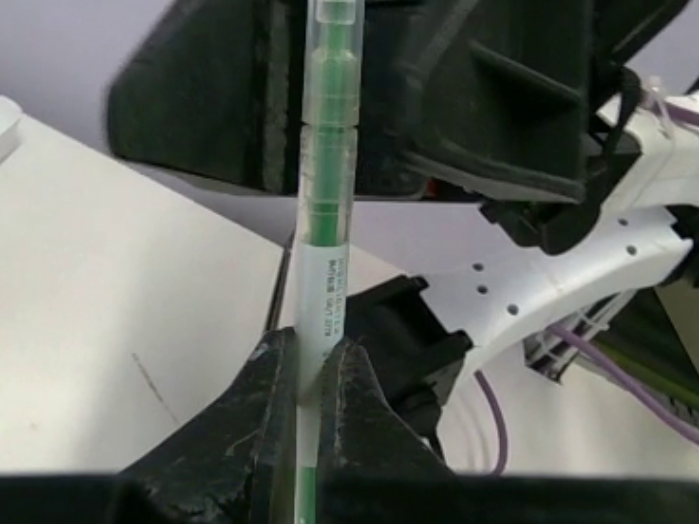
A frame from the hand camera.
> Depth check: which is nearer the camera, the pen located at 327,137 or the surface at 604,171?
The pen located at 327,137.
> which of the surface at 350,177 and the surface at 639,268 does the camera see from farther away
The surface at 639,268.
> From where this photo was taken, how far away is the surface at 200,145?
About 15.3 cm.
> depth from camera for the surface at 295,90
About 19.9 cm.
> So is the surface at 669,147 further from the camera than 30 cm, would you say? Write 1 for yes and 0 for no.
1
> What's the depth to the surface at 25,422?
About 42.4 cm.
